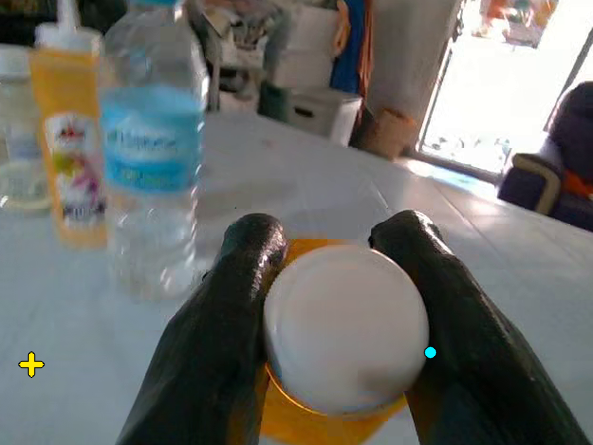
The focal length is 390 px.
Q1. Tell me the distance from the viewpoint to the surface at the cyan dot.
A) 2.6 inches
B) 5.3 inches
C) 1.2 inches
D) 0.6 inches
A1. A) 2.6 inches

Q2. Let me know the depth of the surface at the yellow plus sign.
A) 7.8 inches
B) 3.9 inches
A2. A) 7.8 inches

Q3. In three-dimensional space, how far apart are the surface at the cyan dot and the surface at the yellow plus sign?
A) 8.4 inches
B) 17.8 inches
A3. A) 8.4 inches

